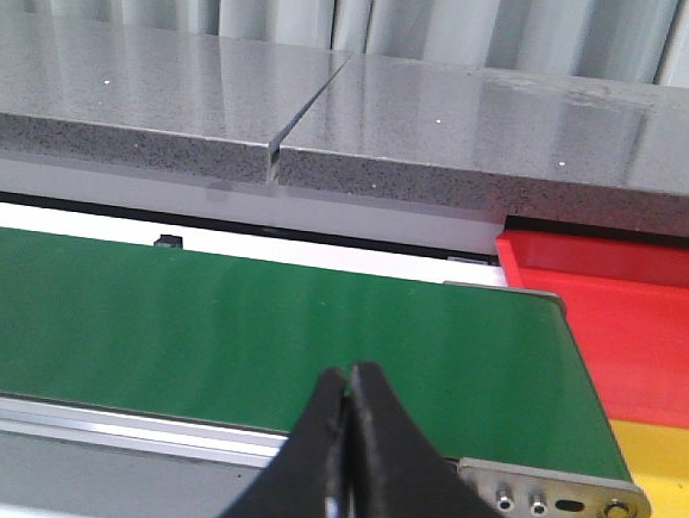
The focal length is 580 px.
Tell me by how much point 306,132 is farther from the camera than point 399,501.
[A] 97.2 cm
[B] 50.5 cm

B

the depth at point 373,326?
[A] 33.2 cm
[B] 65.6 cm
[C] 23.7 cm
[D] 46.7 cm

A

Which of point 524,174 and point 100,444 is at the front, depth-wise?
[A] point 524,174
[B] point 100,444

B

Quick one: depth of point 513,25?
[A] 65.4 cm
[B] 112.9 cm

B

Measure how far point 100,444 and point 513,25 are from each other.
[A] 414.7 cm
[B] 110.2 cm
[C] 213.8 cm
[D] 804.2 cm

B

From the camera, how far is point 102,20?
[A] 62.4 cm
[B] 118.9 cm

B

